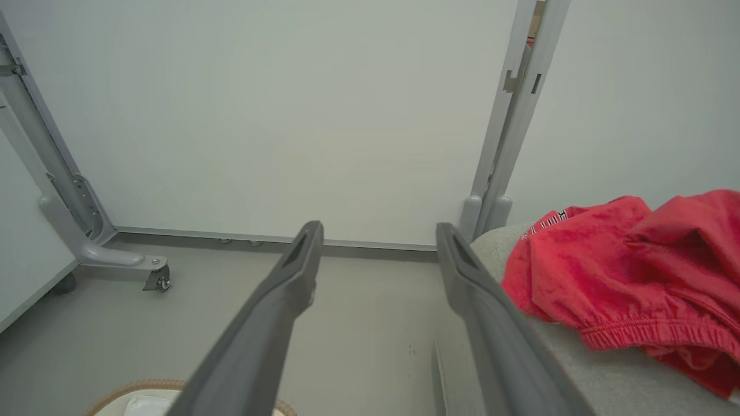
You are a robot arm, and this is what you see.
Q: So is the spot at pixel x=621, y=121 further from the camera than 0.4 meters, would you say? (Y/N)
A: Y
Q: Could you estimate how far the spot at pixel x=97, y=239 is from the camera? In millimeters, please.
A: 729
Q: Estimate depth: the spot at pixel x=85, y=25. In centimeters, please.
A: 49.5
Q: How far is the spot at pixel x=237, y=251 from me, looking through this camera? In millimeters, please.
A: 808
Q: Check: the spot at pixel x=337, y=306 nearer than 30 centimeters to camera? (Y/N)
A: N
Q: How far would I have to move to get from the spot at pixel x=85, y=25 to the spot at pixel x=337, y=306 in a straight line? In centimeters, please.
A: 75.6
